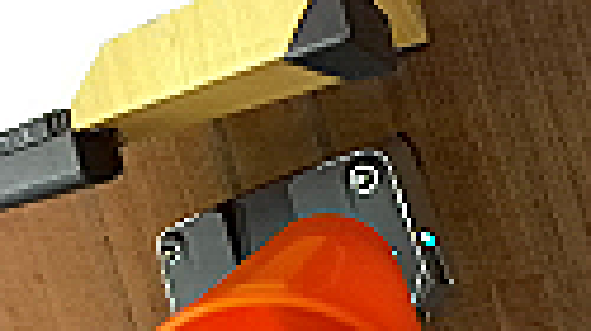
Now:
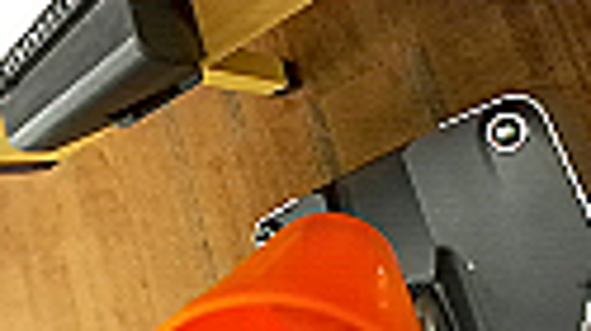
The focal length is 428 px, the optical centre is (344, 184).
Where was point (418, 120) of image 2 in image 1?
[306, 144]
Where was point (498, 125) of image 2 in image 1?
[358, 173]
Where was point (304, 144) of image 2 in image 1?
[206, 155]
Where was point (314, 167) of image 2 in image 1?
[214, 178]
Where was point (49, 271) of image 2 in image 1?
out of view
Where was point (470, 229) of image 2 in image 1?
hidden
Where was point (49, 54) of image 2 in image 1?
out of view
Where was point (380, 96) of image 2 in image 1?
[275, 120]
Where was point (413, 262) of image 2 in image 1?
hidden
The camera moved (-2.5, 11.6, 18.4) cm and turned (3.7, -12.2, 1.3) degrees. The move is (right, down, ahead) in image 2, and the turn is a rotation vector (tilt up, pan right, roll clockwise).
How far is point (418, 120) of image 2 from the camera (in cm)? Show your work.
In image 1: (306, 144)
Lens distortion: small
With the camera's turn undone = (306, 144) rotated by (-3.7, 12.2, -1.3) degrees = (397, 172)
Disparity in y = 172 - 120 = 52 px
Pixels from centre = 172 - 184 = -12 px
Depth = (focal length * move down - pixels from centre * move ahead) / disparity = (428 * 11.6 - (-12) * 18.4) / 52 = (4964.8 - (-220.8)) / 52 = 5185.6 / 52 = 99.7 cm
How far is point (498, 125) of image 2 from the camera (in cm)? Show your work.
In image 1: (358, 173)
Lens distortion: small
With the camera's turn undone = (358, 173) rotated by (-3.7, 12.2, -1.3) degrees = (451, 199)
Disparity in y = 199 - 125 = 74 px
Pixels from centre = 199 - 184 = 15 px
Depth = (focal length * move down - pixels from centre * move ahead) / disparity = (428 * 11.6 - 15 * 18.4) / 74 = (4964.8 - 276) / 74 = 4688.8 / 74 = 63.4 cm
